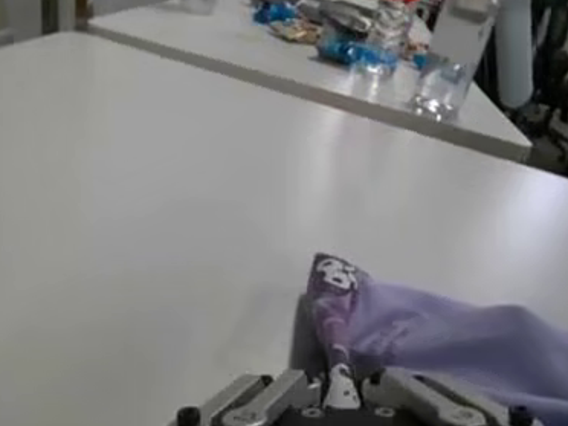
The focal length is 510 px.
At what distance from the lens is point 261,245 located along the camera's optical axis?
0.301 metres

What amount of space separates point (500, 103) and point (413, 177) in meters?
1.984

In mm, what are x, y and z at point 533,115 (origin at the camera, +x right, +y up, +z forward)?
(1922, 749, 3812)

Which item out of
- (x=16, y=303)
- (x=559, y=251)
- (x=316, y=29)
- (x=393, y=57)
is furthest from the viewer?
(x=316, y=29)

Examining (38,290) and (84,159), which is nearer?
(38,290)

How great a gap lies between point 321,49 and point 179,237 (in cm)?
57.9

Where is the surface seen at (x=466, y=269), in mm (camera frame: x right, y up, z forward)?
(123, -38, 330)

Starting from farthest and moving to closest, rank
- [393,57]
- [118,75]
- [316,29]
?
[316,29] → [393,57] → [118,75]

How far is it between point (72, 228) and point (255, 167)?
155 millimetres

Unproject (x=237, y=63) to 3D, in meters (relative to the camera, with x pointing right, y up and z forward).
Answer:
(-0.058, 0.187, 0.648)

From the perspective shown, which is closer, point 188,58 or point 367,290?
point 367,290

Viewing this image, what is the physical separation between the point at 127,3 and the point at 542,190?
244.4 cm

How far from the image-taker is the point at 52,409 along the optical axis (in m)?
0.181

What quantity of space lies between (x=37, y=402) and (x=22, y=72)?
347 mm

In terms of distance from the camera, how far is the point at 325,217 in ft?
1.144

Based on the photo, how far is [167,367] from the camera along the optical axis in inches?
8.21

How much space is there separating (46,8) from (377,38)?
1540mm

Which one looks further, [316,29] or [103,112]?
[316,29]

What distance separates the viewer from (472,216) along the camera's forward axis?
407mm

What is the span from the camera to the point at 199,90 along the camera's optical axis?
50.9cm

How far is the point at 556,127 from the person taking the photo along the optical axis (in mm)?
3937

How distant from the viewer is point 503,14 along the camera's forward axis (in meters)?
2.018

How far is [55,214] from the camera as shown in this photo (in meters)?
0.282
